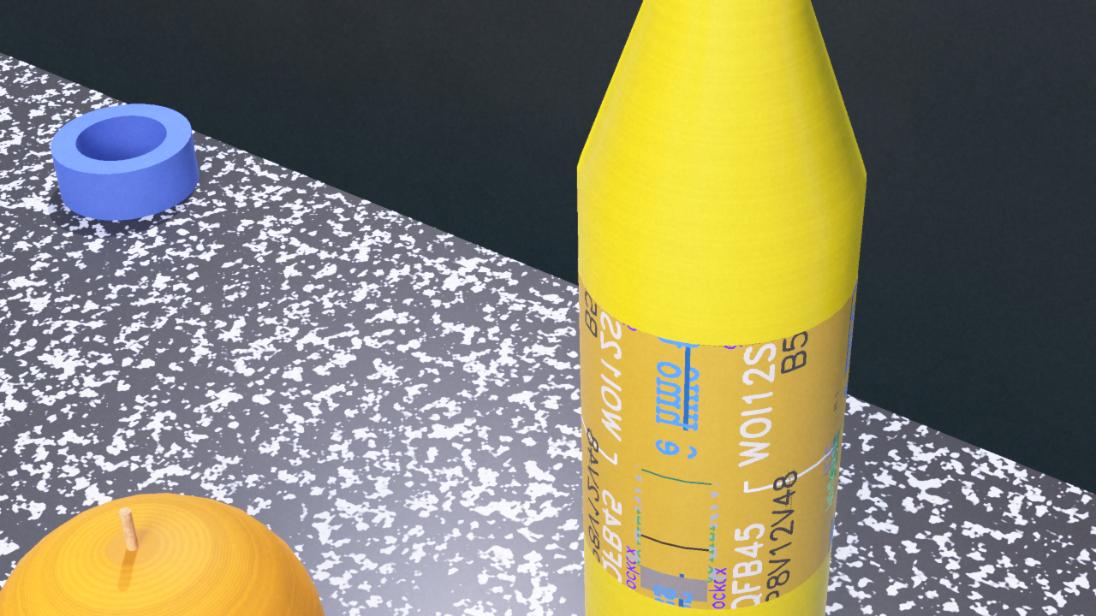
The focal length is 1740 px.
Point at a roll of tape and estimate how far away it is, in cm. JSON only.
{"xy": [127, 179], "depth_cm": 60.0}
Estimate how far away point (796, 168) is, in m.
0.335
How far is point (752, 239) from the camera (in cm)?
33.7
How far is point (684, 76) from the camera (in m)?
0.330
